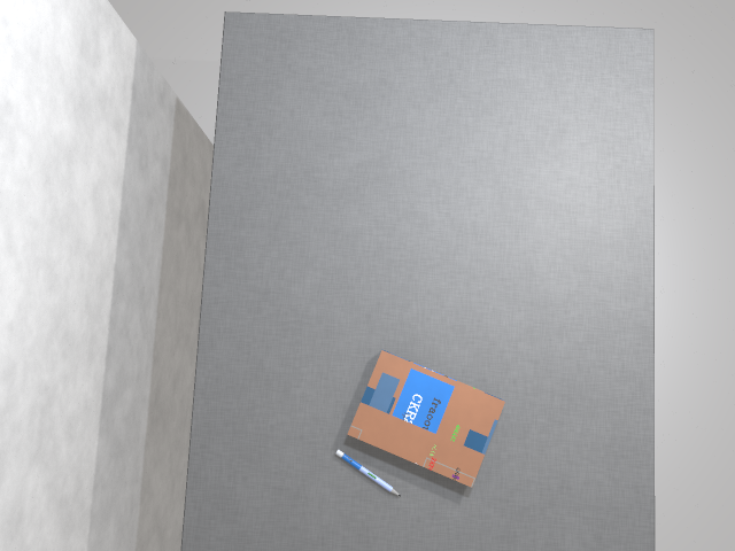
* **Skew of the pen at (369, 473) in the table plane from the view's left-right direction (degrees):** 34
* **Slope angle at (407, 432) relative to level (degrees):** 0
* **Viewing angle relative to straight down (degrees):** 8
